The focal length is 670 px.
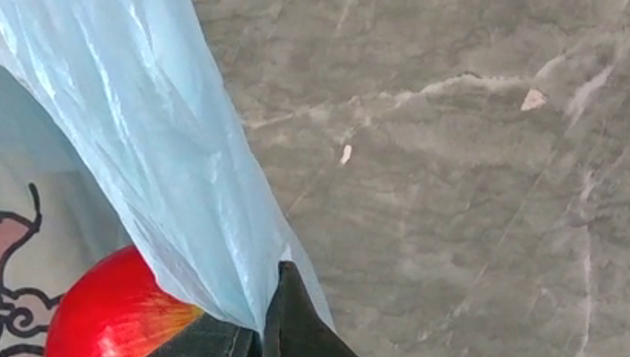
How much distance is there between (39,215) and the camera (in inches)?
11.32

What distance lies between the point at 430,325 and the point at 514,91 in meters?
0.097

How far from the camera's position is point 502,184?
254 mm

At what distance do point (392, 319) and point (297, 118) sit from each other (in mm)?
92

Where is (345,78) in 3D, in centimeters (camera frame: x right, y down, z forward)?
(1.2, -4.0, 27.0)

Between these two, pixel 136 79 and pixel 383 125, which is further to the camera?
pixel 383 125

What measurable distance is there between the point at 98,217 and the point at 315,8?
13.2cm

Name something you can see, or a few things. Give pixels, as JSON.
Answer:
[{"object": "red apple", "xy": [115, 316]}]

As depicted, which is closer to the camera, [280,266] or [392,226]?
[280,266]

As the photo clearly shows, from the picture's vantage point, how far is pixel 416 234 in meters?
0.268

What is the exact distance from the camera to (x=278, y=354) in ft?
0.294

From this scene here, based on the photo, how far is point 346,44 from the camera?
0.268 meters

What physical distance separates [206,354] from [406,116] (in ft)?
0.615

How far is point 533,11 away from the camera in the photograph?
24.3cm

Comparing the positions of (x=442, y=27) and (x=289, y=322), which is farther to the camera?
(x=442, y=27)

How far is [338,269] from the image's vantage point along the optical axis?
0.920 ft

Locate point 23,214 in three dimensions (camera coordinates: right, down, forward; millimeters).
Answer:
(-126, 15, 284)

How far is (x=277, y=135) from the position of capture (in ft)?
0.929
